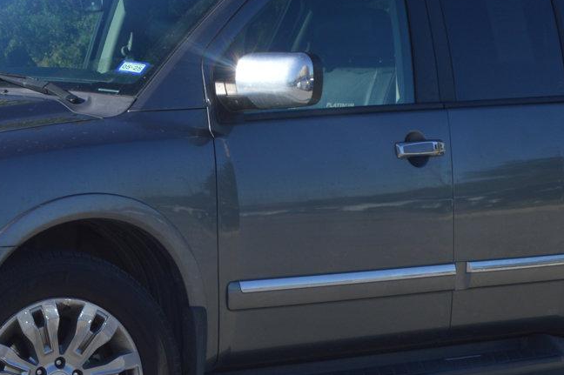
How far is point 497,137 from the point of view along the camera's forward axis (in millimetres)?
6613

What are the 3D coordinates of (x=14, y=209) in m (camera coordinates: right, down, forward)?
(-0.86, 0.07, 5.22)

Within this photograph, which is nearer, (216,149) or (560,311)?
(216,149)

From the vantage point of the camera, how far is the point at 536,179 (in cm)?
672

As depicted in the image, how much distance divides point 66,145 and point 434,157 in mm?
1618

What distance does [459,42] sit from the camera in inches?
264

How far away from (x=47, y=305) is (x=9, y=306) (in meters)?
0.14

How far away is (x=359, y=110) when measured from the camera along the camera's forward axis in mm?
6264

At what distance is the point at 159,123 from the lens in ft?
18.7

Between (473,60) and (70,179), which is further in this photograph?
(473,60)

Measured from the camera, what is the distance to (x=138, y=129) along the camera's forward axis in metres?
5.64

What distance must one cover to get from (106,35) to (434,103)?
1.32 metres

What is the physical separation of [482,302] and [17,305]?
6.93 feet

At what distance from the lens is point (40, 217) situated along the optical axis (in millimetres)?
5276

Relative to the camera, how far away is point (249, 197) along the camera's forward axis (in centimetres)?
584

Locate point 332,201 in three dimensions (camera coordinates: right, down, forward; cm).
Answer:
(18, 5, 605)

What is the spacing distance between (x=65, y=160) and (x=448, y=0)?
2.04 m

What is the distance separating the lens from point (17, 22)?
21.1 ft

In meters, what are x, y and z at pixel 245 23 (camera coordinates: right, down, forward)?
(-0.14, -0.60, 6.06)

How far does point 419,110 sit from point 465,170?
30 centimetres
